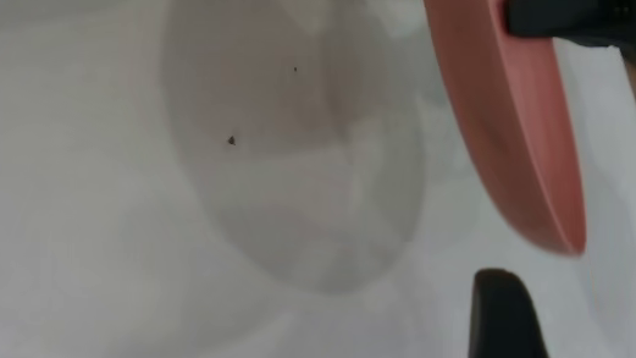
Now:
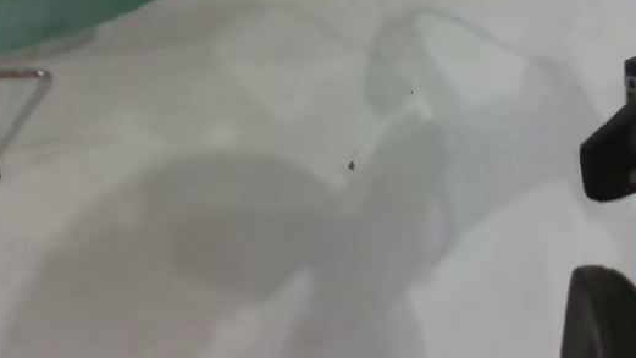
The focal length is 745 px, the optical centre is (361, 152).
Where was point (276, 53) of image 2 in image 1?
[152, 27]
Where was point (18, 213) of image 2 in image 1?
out of view
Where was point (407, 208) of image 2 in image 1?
[292, 180]
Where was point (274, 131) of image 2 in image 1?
[150, 105]
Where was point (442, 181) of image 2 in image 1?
[329, 153]
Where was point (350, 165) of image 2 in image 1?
[233, 139]
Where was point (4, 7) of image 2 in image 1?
out of view
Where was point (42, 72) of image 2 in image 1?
out of view
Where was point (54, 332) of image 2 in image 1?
out of view
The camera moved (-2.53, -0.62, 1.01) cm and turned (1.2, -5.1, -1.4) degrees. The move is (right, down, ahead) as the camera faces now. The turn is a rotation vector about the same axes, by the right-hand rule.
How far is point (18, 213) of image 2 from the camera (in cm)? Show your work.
Match in image 1: out of view, so can't triangulate
Estimated depth ~ 26.7 cm
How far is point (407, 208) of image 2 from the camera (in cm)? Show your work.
Match in image 1: (292, 180)
Lens distortion: small
With the camera's turn undone = (292, 180) rotated by (-1.2, 5.1, 1.4) degrees = (358, 195)
Shift in x = 358 - 407 = -49 px
Pixels from centre = 358 - 361 = -3 px
Depth = (focal length * move right - pixels from centre * move ahead) / shift = (745 * (-2.53) - (-3) * 1.01) / (-49) = (-1884.85 - (-3.03)) / (-49) = -1881.82 / (-49) = 38.4 cm
